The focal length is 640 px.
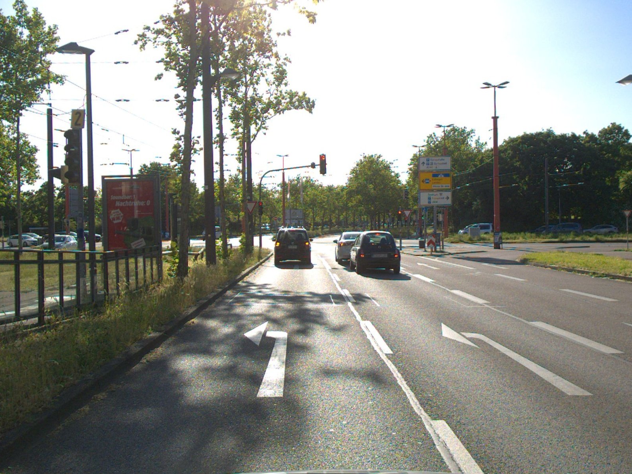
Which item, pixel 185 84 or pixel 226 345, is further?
pixel 185 84

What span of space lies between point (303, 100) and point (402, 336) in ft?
81.7

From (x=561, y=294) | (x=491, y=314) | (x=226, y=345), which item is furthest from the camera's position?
(x=561, y=294)

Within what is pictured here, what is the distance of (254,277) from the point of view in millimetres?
21177

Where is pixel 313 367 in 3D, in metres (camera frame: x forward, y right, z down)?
(7.38, -0.04, 1.44)

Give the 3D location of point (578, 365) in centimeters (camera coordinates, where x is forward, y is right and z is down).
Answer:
(758, 314, 146)

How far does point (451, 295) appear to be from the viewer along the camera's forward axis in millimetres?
15870

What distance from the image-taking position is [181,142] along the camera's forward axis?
14.9m

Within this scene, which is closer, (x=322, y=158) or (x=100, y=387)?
(x=100, y=387)

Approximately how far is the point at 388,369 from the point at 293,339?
242 centimetres

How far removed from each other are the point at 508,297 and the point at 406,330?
5.92m

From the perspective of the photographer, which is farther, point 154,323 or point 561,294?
point 561,294

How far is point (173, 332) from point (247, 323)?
6.18ft

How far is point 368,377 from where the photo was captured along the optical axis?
692cm

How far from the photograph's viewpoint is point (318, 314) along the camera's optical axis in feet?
39.6

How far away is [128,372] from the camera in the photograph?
6843 millimetres

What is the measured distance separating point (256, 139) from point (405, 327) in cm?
2440

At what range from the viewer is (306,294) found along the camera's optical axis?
52.1 ft

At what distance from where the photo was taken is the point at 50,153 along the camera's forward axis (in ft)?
125

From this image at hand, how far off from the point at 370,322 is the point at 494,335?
7.17ft

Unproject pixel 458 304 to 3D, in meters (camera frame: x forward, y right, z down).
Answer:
(14.07, 3.16, 1.43)

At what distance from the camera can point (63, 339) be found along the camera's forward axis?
7868 mm

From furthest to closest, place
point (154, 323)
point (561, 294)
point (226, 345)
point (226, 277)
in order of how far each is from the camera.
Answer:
point (226, 277) > point (561, 294) > point (154, 323) > point (226, 345)
